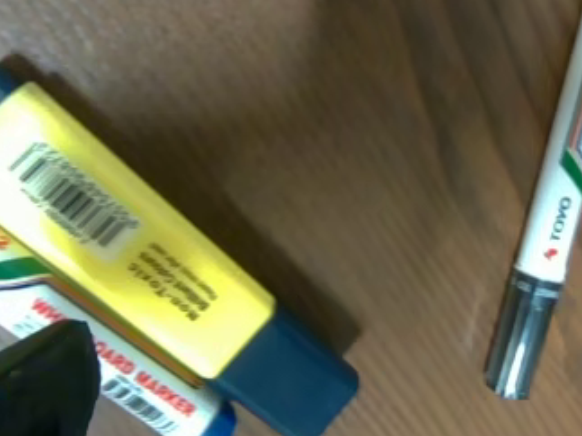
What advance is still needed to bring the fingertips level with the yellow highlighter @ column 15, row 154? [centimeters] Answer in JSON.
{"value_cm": 3}
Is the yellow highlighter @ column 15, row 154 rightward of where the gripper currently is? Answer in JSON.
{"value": false}
